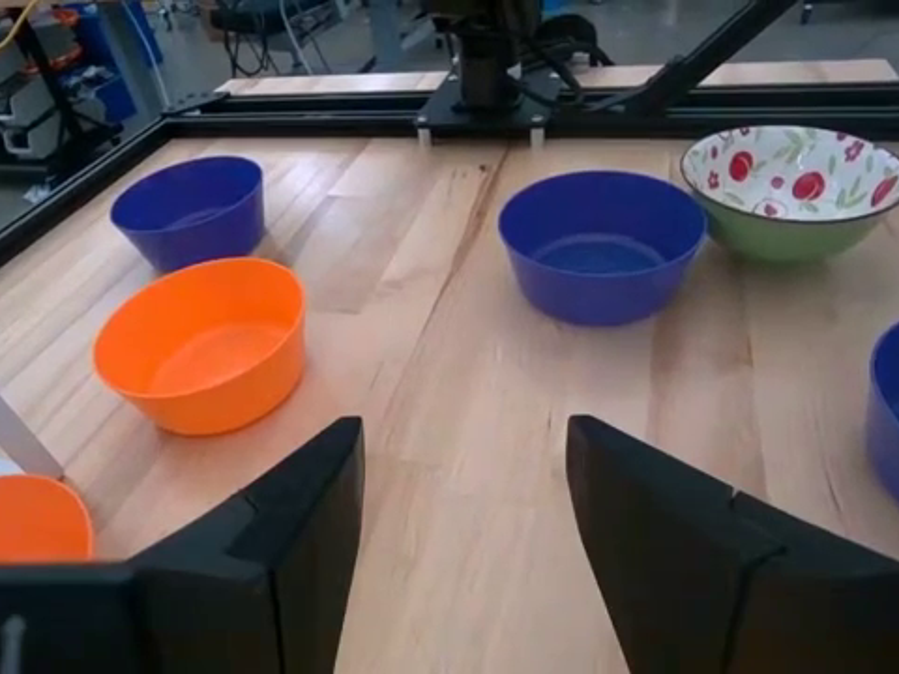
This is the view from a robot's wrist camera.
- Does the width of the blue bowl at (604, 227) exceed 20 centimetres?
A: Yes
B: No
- B
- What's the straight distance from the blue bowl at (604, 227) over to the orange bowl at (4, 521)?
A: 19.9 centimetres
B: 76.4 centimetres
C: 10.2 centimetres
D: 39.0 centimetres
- D
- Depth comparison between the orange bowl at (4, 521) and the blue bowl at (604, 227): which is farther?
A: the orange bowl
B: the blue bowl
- B
